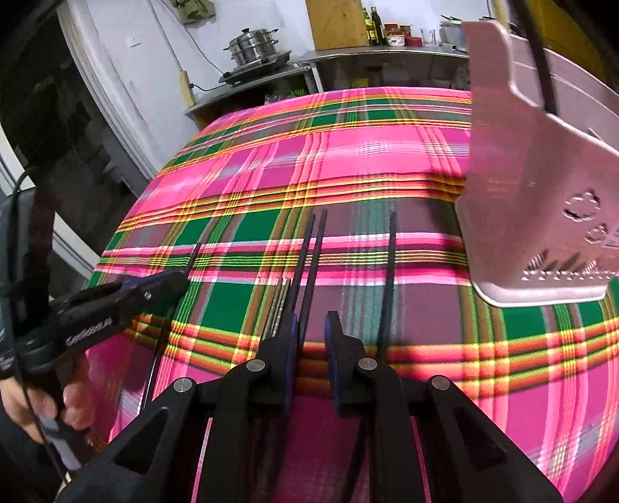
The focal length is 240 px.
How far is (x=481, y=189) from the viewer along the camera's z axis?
0.368 feet

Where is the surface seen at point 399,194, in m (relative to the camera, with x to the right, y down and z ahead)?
(0.073, -0.053, 0.177)

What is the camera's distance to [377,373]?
0.073m

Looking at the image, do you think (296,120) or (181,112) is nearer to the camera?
(296,120)

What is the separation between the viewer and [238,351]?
0.460 feet

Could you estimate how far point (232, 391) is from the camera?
6.5 centimetres

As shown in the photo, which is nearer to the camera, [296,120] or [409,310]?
[409,310]

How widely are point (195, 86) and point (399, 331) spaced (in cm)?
157.0

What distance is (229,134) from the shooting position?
39.0 cm

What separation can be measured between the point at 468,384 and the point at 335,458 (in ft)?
0.257

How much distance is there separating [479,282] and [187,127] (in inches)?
57.61

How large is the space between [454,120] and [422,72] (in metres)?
1.229

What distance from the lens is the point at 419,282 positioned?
13.2cm

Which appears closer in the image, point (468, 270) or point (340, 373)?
point (340, 373)

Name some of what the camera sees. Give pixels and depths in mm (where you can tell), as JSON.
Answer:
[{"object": "worktop", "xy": [387, 163], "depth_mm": 203}, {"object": "basket", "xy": [541, 202]}]

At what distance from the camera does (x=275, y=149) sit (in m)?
0.279

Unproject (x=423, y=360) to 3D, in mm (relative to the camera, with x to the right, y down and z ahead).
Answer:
(61, 52, 107)

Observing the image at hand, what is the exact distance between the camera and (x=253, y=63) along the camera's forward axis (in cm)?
86.3
